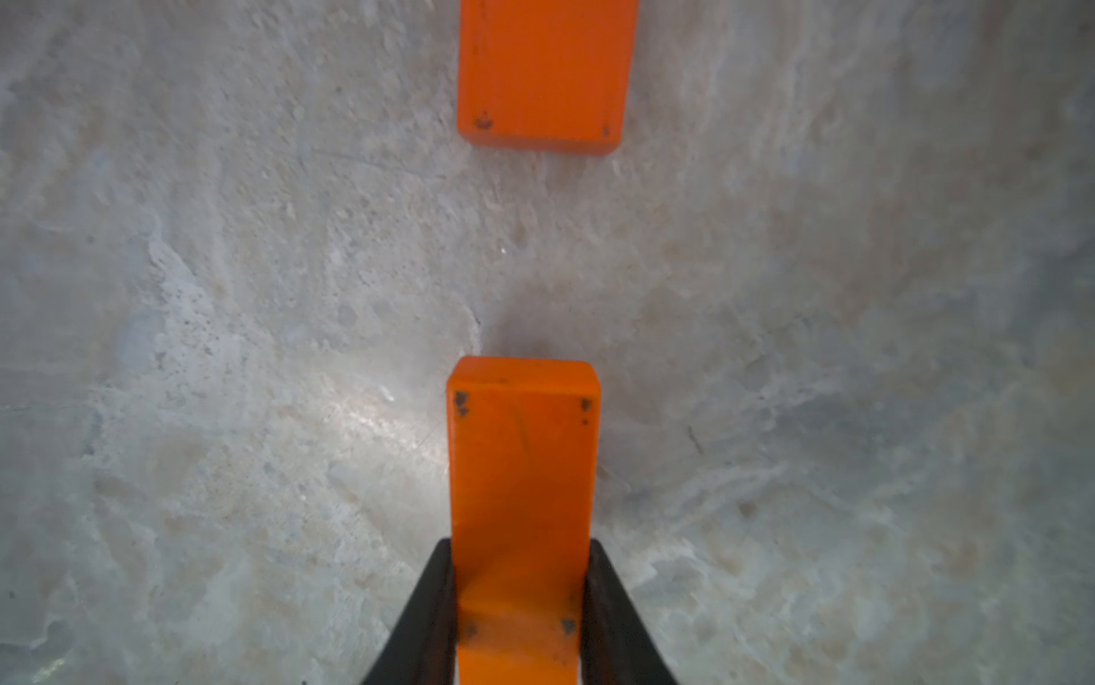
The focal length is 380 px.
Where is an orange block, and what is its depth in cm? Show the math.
Location: (545, 53)
Edges: (460, 71), (628, 77)
Span in the image = √((628 − 460)² + (77 − 71)²) = 168 px
Actual span ≈ 2.9 cm
Distance from the camera = focal length × actual span / span in the image = 380 × 2.9 / 168 = 6.6 cm
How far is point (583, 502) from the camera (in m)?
0.076
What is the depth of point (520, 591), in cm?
8.2
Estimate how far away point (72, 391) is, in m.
0.108
